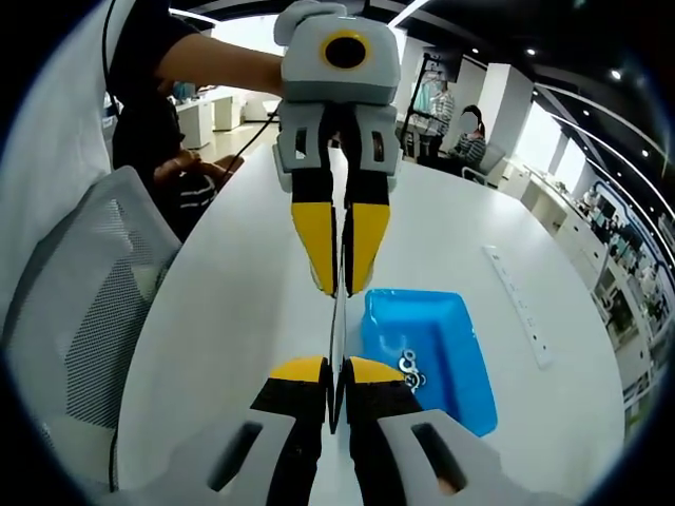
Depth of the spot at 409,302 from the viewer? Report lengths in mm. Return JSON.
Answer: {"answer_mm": 233}
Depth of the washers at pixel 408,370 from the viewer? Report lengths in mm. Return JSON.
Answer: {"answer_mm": 208}
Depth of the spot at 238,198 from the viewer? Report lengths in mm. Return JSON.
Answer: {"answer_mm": 394}
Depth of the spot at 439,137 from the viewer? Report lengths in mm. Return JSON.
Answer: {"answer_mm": 1944}
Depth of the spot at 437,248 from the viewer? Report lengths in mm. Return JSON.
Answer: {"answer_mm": 382}
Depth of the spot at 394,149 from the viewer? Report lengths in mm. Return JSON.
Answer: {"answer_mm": 127}
